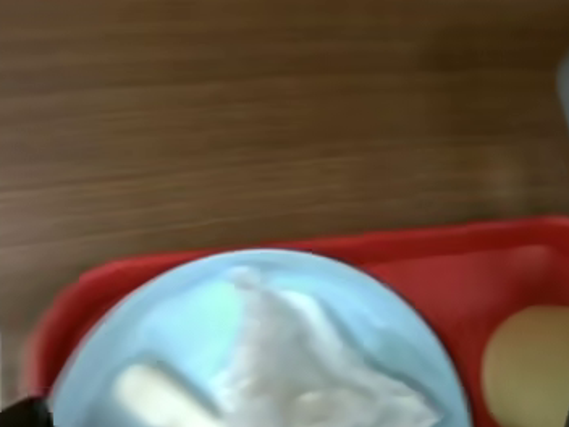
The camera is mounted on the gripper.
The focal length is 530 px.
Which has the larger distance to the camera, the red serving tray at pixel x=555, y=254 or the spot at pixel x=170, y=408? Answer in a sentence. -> Checking the red serving tray at pixel x=555, y=254 against the spot at pixel x=170, y=408, the farther from the camera turns out to be the red serving tray.
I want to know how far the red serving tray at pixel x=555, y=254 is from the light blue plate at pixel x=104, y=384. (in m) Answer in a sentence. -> distance from the red serving tray at pixel x=555, y=254 to the light blue plate at pixel x=104, y=384 is roughly 0.235 m
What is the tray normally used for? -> It is normally used for carrying food and dishes.
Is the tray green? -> No, the tray is red.
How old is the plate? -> The photo can't show how old the plate is.
